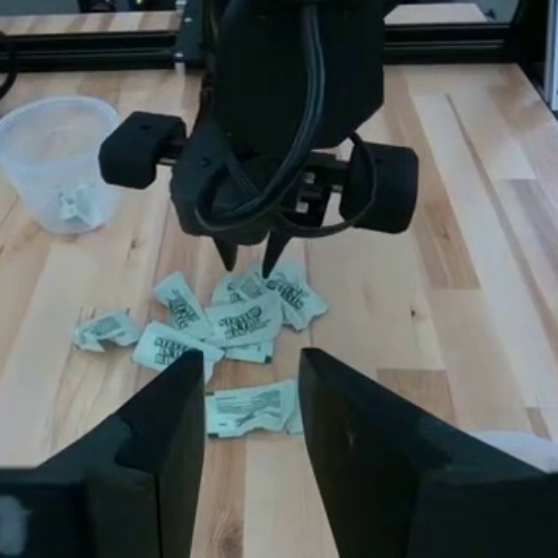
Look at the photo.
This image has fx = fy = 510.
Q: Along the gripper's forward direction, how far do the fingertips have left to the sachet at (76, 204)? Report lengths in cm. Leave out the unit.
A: 32.9
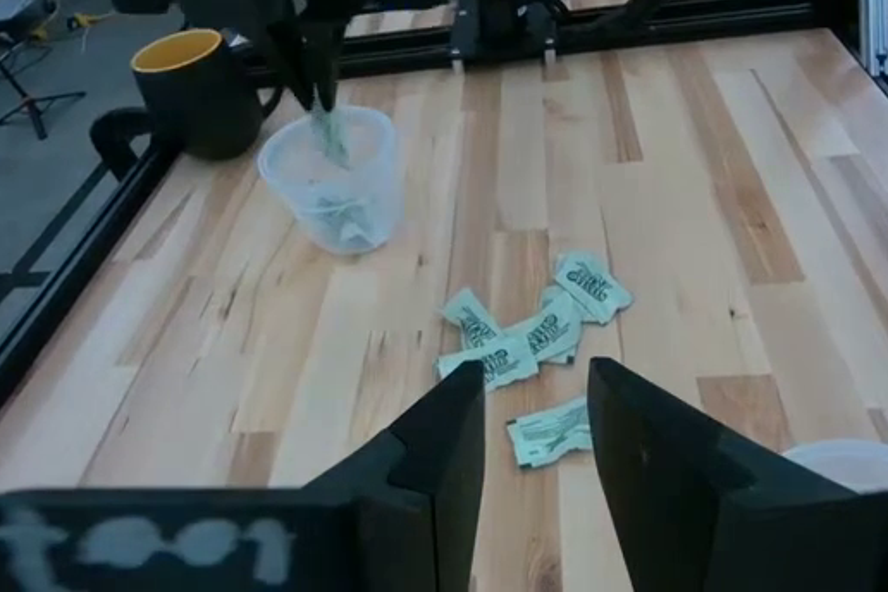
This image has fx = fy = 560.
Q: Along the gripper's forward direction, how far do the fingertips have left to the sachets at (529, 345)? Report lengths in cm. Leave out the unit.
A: 24.3
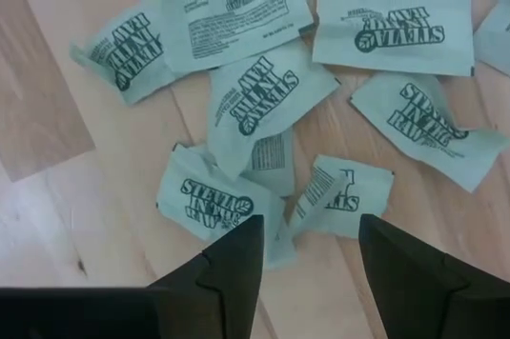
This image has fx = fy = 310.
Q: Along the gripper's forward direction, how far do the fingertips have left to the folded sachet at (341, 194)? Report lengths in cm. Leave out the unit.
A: 2.8
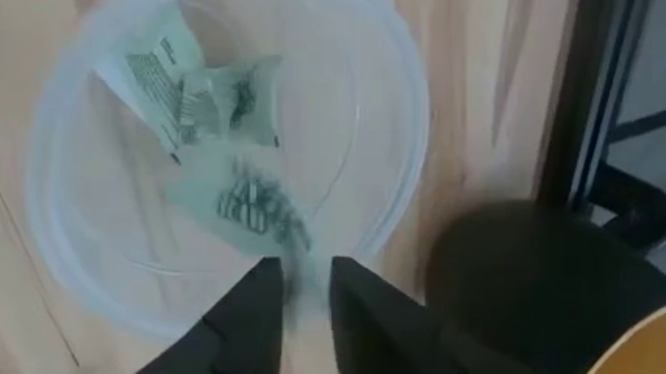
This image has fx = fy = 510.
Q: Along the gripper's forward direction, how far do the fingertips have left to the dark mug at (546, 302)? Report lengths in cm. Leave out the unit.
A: 10.6
